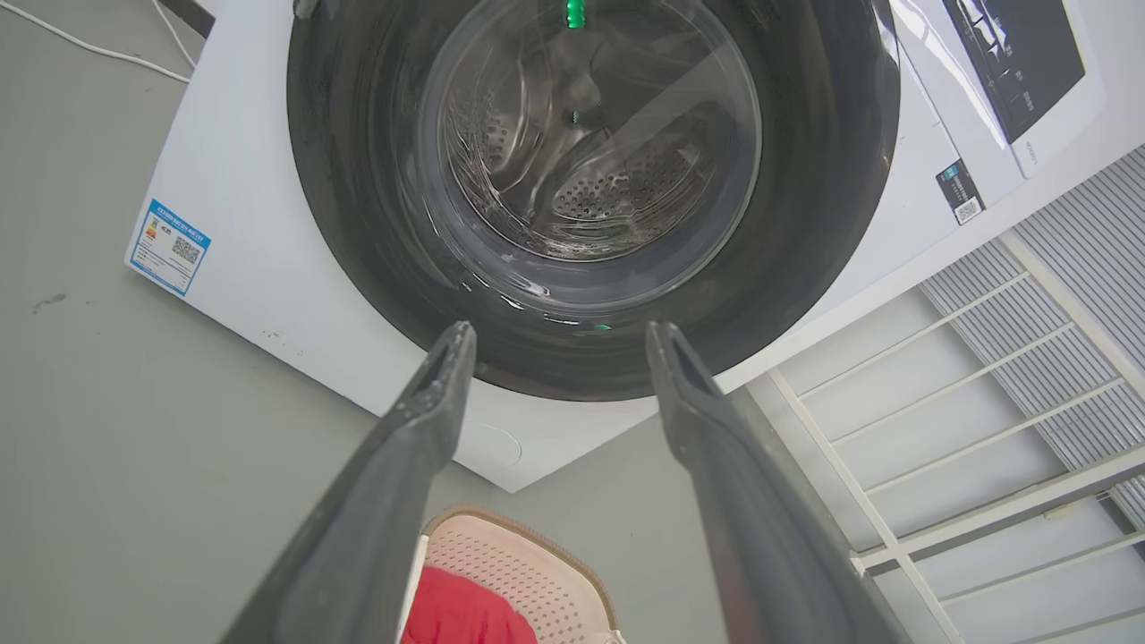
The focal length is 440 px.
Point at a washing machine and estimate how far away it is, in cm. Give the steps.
Pixel: (550, 171)
Endpoints: (128, 245), (932, 245)
Apparent size = 932 - 128 = 804 px
Physical size ≈ 90.8 cm
Depth = focal length × physical size / apparent size = 440 × 90.8 / 804 = 49.7 cm
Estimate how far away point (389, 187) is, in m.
0.418
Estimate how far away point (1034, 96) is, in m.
0.386
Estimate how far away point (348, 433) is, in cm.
62.2
